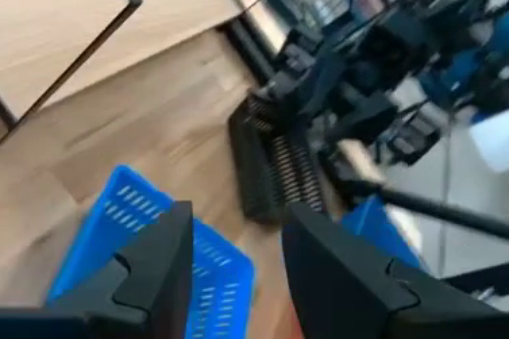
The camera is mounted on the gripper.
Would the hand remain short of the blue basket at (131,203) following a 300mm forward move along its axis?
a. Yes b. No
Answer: b
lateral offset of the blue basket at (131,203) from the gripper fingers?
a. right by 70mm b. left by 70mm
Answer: b
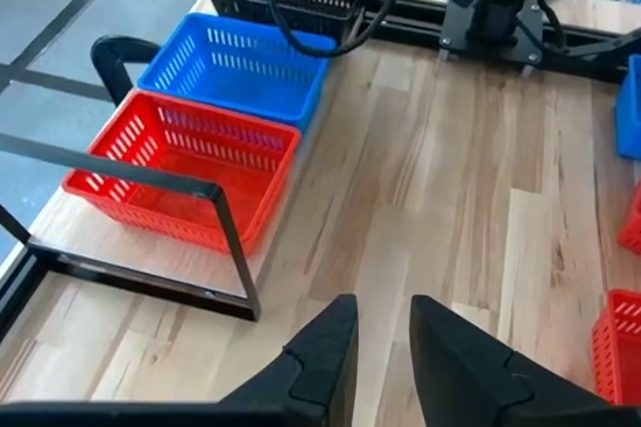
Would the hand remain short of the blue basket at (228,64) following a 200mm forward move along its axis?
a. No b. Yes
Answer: b
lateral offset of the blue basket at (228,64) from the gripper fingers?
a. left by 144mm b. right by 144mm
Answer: a
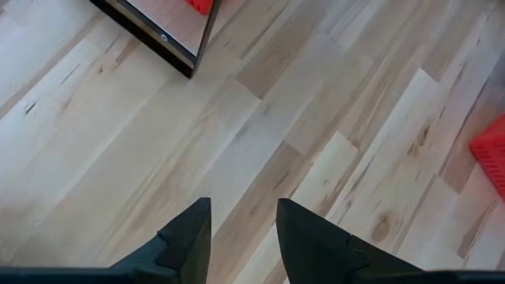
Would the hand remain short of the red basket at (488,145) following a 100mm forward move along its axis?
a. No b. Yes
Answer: b
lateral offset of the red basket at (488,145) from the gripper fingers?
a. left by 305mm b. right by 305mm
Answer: b
